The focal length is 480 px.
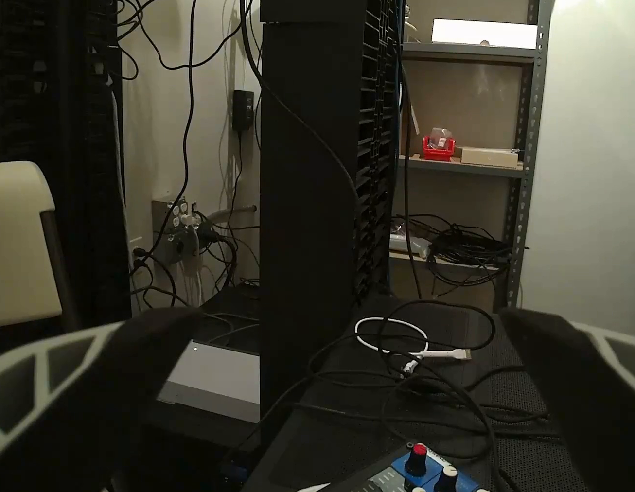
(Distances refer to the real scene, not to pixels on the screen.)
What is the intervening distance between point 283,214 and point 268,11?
26.9 centimetres

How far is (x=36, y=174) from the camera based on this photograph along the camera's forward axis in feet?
2.11

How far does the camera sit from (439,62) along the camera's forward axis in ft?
5.49

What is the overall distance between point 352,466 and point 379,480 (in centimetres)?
9.4

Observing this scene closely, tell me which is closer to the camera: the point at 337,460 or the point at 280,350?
the point at 337,460

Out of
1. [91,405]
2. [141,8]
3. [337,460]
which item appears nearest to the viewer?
[91,405]

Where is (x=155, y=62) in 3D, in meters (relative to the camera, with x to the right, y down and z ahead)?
(-0.501, -0.551, 1.391)

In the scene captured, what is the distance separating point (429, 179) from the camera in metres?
1.78

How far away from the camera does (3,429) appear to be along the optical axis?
0.207 ft

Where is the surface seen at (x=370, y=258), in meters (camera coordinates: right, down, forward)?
(0.086, 0.024, 0.770)

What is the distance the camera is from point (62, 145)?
3.016 ft

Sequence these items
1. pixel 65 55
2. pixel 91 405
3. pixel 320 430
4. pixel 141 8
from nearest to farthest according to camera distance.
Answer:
pixel 91 405, pixel 320 430, pixel 65 55, pixel 141 8

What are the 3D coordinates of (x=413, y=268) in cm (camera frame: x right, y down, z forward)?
(32.8, 8.4, 162.1)

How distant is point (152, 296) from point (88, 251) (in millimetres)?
496

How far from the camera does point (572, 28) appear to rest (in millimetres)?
1513

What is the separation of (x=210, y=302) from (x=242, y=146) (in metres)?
0.75

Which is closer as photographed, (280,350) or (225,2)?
(280,350)

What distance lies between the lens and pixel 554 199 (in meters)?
1.70

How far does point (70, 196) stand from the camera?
0.97 metres

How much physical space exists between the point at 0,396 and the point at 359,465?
1.256 feet

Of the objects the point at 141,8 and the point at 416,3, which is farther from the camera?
the point at 416,3

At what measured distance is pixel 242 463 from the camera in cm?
93.5
